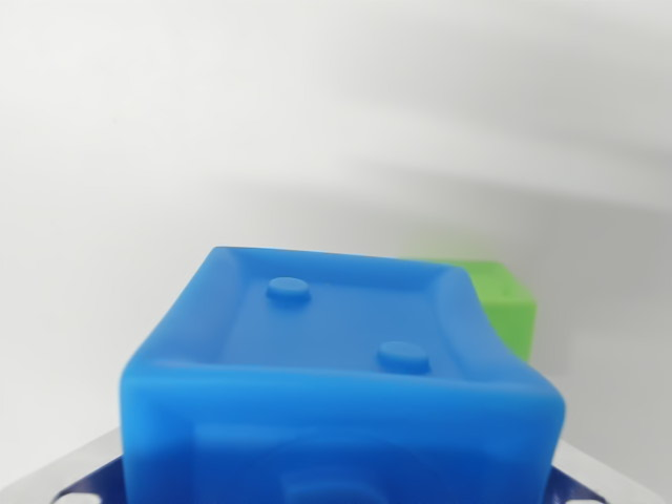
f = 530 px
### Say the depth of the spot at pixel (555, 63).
Estimated at 237 millimeters.

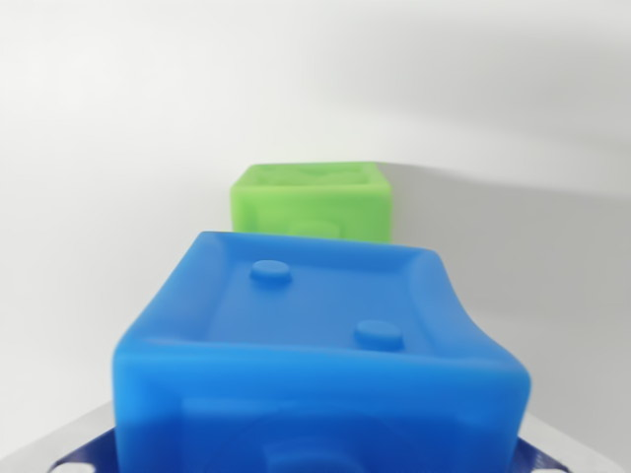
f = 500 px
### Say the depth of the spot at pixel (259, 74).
Estimated at 201 millimeters.

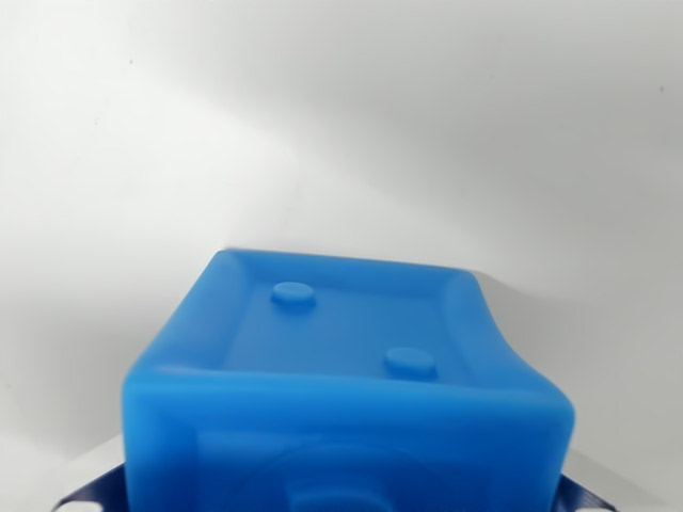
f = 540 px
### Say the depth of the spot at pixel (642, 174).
Estimated at 109 millimeters.

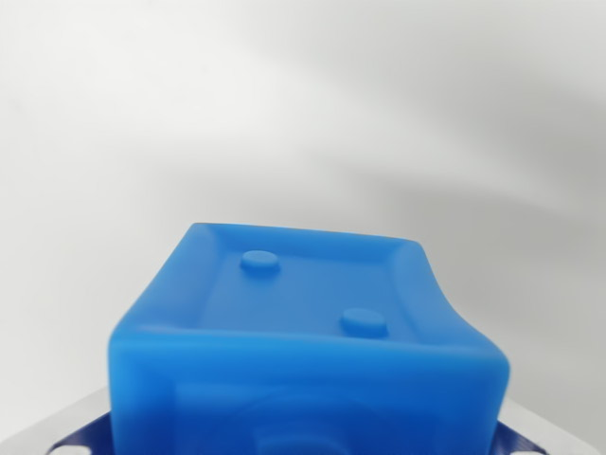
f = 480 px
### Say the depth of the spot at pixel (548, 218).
Estimated at 221 millimeters.

